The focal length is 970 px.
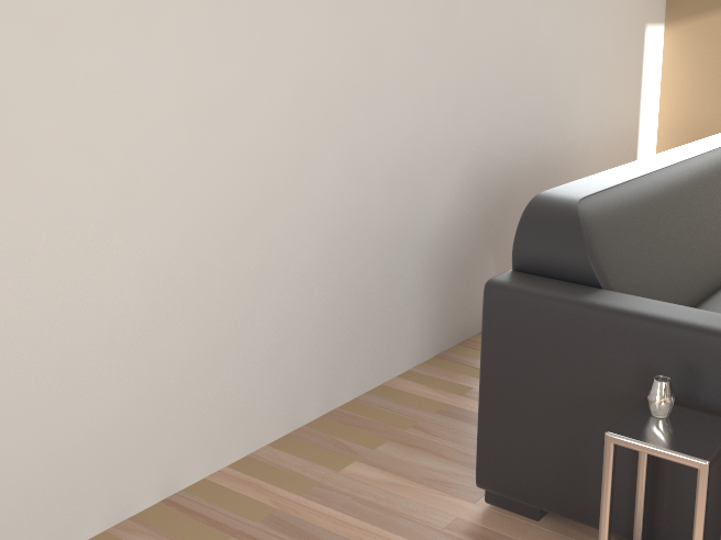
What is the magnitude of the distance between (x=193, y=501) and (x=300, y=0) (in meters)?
1.45

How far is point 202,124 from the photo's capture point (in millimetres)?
2641

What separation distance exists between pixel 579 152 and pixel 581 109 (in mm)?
211

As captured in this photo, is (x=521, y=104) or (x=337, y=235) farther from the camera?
(x=521, y=104)

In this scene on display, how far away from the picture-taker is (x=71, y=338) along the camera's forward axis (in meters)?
2.46

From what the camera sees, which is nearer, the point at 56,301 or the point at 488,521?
the point at 56,301

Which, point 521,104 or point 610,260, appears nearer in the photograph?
point 610,260

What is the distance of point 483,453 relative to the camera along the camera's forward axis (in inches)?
106

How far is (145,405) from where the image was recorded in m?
2.69

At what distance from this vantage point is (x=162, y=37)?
2469 millimetres

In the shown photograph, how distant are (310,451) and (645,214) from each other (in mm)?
1251

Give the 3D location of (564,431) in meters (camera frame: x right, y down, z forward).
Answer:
(0.52, 0.41, 2.52)

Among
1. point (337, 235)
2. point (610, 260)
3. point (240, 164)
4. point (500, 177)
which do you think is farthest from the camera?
point (500, 177)

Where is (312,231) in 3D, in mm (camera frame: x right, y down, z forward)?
(-150, -126, 3103)

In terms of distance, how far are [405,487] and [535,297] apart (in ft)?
2.42

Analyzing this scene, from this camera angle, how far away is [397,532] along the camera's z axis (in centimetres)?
265

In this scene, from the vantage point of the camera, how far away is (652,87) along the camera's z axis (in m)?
5.25

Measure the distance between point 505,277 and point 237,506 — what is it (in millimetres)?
960

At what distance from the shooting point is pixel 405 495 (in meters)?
2.83

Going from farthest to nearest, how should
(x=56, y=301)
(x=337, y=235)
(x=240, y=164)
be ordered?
(x=337, y=235), (x=240, y=164), (x=56, y=301)

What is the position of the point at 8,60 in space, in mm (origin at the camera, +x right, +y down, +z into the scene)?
(-772, -461, 2152)

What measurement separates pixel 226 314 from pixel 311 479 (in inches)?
21.1

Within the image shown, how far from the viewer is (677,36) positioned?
5.22 meters
